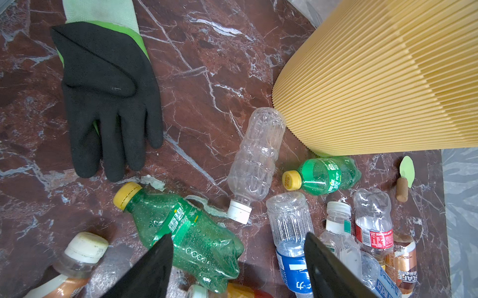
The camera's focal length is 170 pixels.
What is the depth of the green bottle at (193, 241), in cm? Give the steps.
Real size ≈ 16.1 cm
Edges: (118, 191), (239, 273)
Size in pixels = √((239 - 118)² + (273 - 191)²) = 146 px
Depth = focal length × real size / size in pixels = 170 × 16.1 / 146 = 18.7 cm
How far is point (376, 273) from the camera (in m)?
0.298
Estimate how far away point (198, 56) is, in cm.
28.4
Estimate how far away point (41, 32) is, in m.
0.202
